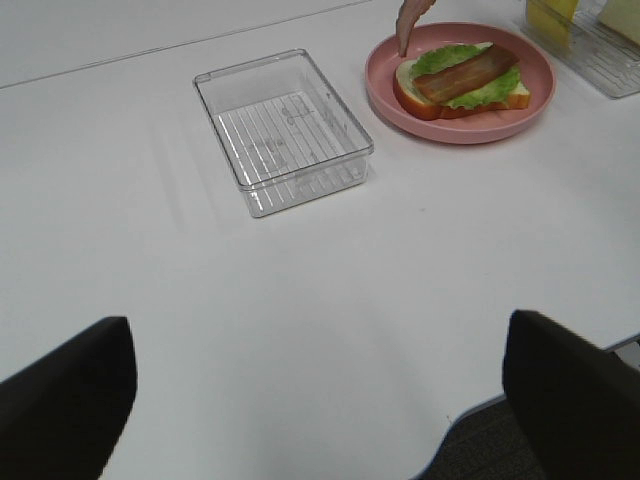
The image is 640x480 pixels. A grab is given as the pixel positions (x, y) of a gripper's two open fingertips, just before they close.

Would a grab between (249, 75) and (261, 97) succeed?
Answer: Yes

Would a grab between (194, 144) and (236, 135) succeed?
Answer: Yes

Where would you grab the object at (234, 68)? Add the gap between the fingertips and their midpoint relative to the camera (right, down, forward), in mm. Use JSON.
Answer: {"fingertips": [[311, 123], [357, 110]], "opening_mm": 53, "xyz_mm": [18, -110, 534]}

